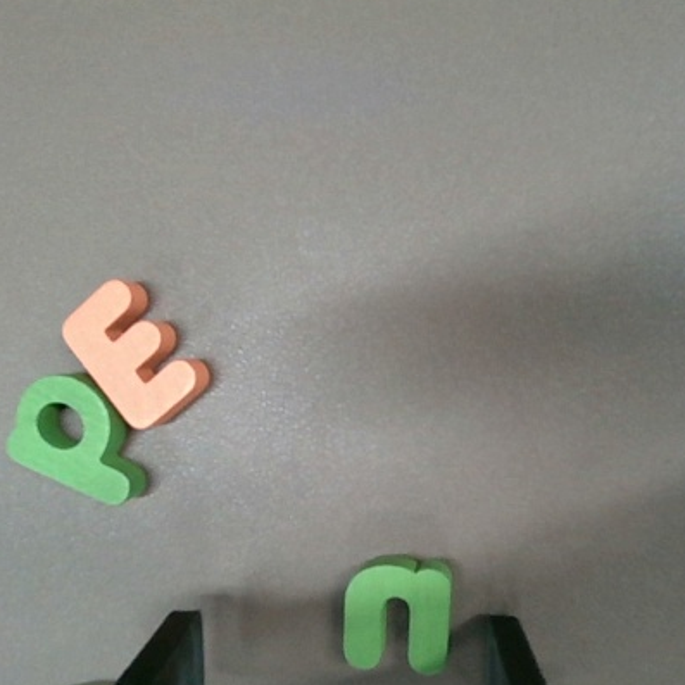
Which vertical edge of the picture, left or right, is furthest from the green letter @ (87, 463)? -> Right
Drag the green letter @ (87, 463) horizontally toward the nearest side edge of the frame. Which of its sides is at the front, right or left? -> Left
